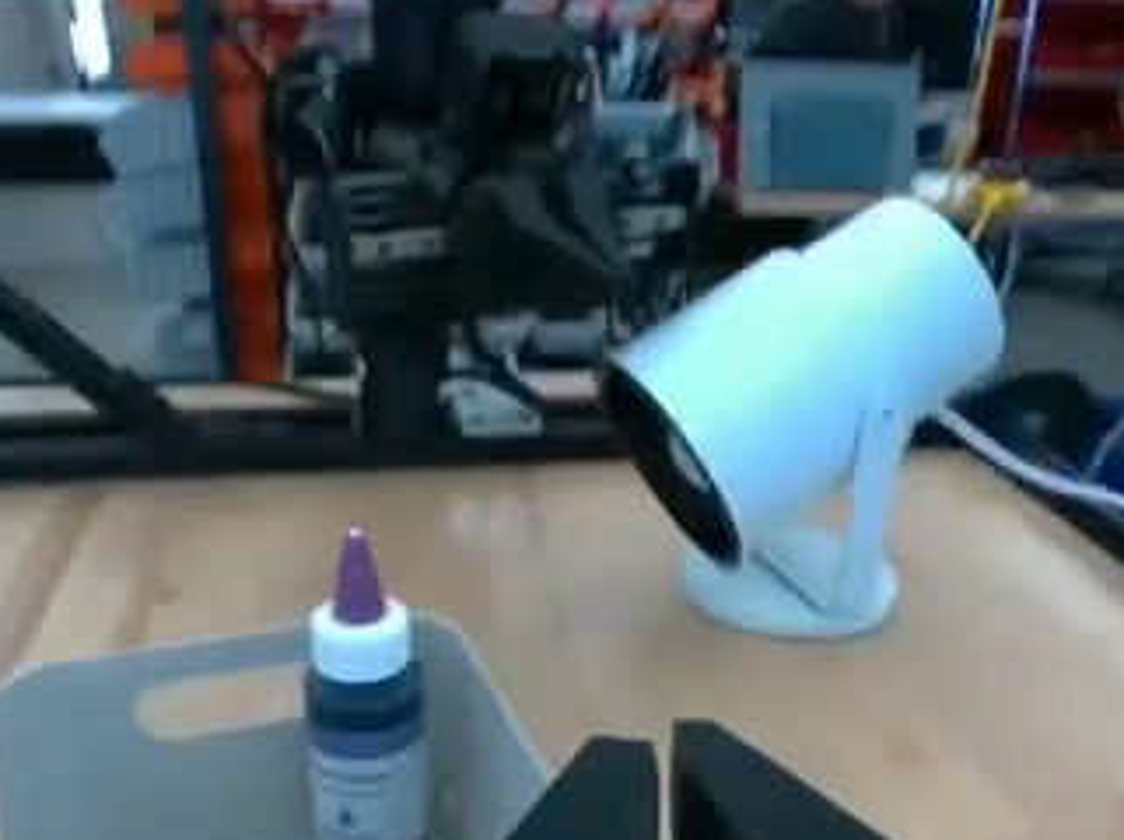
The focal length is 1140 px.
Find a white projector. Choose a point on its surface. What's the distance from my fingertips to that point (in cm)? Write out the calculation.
Where the fingertips would meet: at (661, 762), depth ≈ 10.9 cm
White projector: at (807, 376), depth ≈ 45.2 cm
Ahead = object depth − fingertip depth = 45.2 − 10.9 = 34.3 cm
Right of the fingertips ≈ 9.1 cm
Down from the fingertips ≈ -9.5 cm
Total distance = √(ahead² + right² + down²) = √(34.3² + 9.1² + (-9.5)²) = 36.7 cm
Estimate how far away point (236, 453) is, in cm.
66.3
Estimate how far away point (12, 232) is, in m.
3.570
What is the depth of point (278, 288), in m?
2.370
